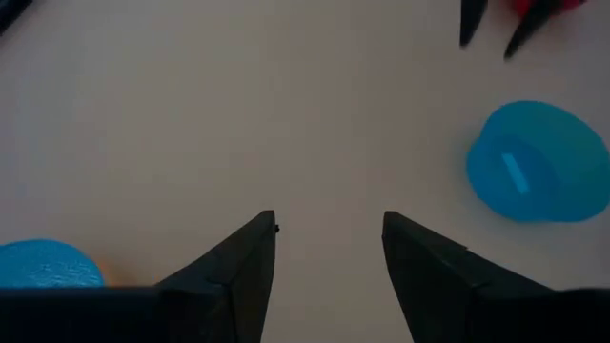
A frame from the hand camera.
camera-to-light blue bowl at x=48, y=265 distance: 8.6 inches
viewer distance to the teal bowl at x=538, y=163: 13.0 inches
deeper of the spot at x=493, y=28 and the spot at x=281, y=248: the spot at x=493, y=28
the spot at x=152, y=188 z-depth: 11.9 inches
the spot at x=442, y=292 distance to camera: 2.7 inches
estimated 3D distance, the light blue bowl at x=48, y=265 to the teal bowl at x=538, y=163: 18.0 inches
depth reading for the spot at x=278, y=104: 13.6 inches
